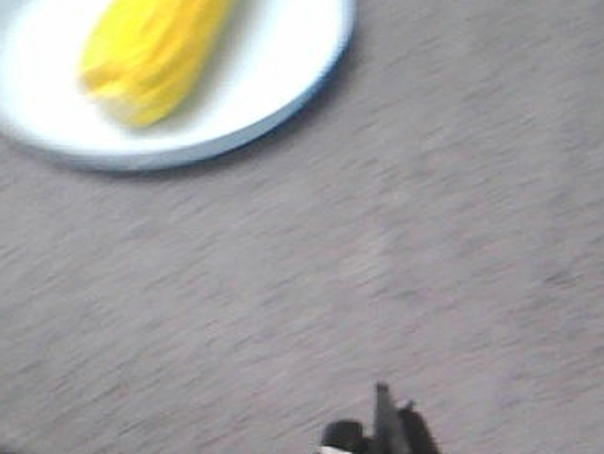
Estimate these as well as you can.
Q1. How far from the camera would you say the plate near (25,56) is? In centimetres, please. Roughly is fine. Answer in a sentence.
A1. From where the picture was taken, the plate near (25,56) is about 47 centimetres away.

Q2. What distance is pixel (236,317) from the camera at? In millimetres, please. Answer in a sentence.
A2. In camera coordinates, pixel (236,317) has a depth of 367 millimetres.

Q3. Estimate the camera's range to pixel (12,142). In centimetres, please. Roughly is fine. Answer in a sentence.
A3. In this image, the depth of pixel (12,142) is roughly 44 centimetres.

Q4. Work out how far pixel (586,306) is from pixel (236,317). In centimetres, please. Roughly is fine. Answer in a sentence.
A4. The estimated distance from pixel (236,317) to pixel (586,306) is 14 centimetres.

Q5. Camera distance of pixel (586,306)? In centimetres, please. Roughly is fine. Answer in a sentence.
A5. In camera coordinates, pixel (586,306) has a depth of 36 centimetres.

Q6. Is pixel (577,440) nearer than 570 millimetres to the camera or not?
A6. Yep

